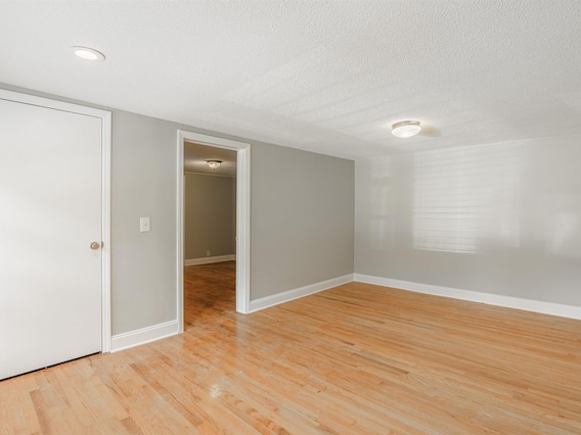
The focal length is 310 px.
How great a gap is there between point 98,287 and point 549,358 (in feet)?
13.4

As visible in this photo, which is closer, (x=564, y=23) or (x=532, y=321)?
(x=564, y=23)

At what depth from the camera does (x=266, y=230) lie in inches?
168

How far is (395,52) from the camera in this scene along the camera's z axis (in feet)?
6.16

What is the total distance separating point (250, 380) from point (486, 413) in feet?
5.31

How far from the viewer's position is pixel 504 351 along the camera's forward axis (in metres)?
2.94

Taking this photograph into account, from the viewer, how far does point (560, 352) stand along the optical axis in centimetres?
292

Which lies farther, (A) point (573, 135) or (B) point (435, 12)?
(A) point (573, 135)

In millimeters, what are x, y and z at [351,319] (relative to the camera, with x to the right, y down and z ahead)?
(737, 1239, 3812)

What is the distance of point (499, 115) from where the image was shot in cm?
311

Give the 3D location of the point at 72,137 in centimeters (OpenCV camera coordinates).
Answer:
(-188, -69, 265)

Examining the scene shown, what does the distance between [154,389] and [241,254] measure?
6.42ft

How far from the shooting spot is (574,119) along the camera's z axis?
3.25 meters

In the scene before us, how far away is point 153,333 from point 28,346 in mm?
1002

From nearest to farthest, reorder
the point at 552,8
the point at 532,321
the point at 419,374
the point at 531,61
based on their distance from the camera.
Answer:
the point at 552,8
the point at 531,61
the point at 419,374
the point at 532,321

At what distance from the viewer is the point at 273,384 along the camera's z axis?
7.71ft

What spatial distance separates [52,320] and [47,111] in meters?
1.73

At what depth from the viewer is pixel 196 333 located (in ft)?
11.0

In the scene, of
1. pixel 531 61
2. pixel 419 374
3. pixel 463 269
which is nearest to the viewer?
pixel 531 61

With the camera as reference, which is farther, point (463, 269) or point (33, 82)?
point (463, 269)

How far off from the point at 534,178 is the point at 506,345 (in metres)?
2.33

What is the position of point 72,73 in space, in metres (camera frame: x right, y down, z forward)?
(-1.52, -1.01, 2.15)

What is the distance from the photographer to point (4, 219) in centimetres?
234
